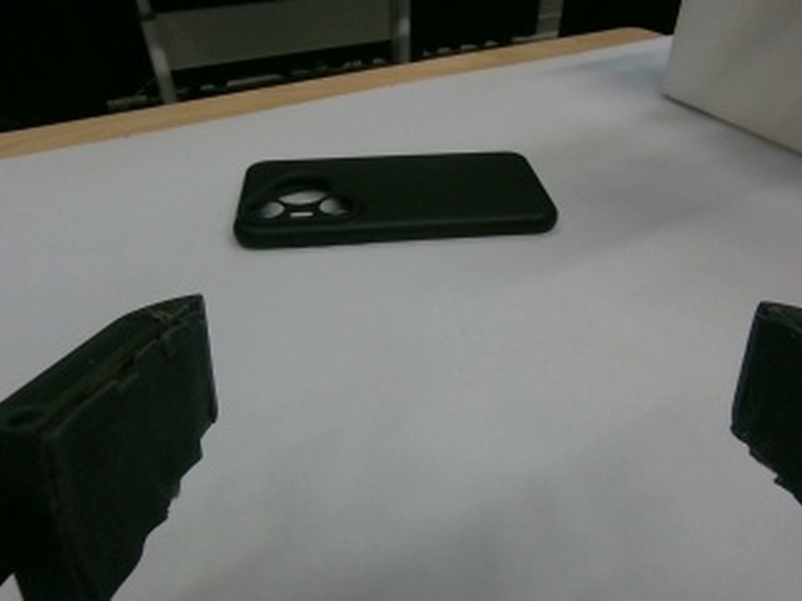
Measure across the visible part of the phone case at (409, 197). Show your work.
Physical size ≈ 16.2 cm
Opposite edges: (240, 206), (545, 191)
Size in the image = √((545 − 240)² + (206 − 191)²) = 305 px
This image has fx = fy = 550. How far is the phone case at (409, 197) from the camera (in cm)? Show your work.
Depth = focal length × physical size / size in the image = 550 × 16.2 / 305 = 29.2 cm
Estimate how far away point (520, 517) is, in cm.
16.7
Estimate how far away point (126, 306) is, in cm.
23.4
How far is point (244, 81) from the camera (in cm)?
202.6
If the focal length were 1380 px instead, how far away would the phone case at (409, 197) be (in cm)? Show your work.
Depth = focal length × physical size / size in the image = 1380 × 16.2 / 305 = 73.3 cm
